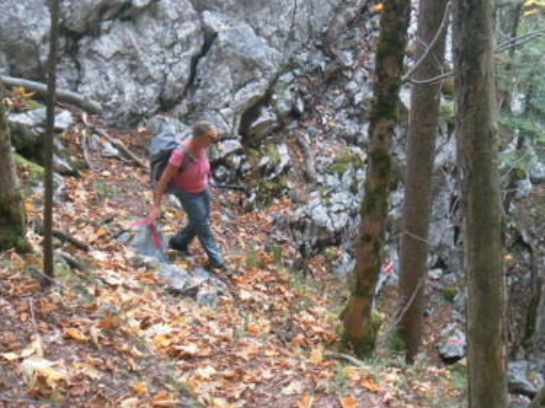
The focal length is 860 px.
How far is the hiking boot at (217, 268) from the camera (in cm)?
885.0
